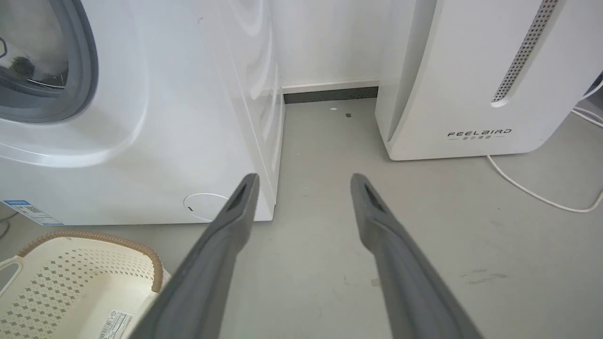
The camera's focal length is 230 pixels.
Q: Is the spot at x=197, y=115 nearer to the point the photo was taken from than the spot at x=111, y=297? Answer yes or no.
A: Yes.
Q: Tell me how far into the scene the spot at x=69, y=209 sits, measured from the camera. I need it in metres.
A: 0.495 m.
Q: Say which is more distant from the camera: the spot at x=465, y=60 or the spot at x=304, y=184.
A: The spot at x=304, y=184.
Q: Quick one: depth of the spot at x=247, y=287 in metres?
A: 0.452 m.
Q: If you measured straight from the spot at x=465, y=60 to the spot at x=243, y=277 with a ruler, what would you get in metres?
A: 0.584 m.
